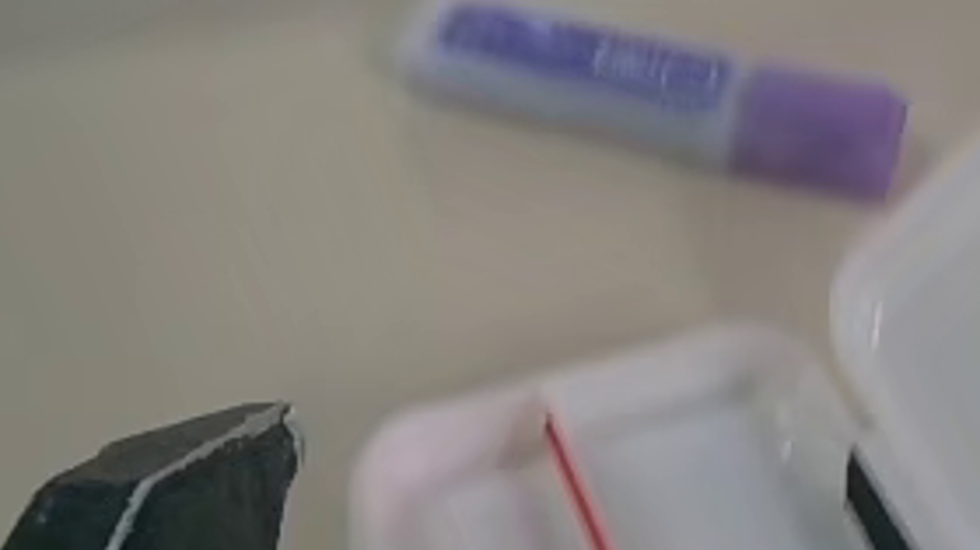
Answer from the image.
the purple marker at pixel x=813, y=127 real-world length:
11.1 cm
more distant: the thin red stick or the purple marker at pixel x=813, y=127:
The purple marker
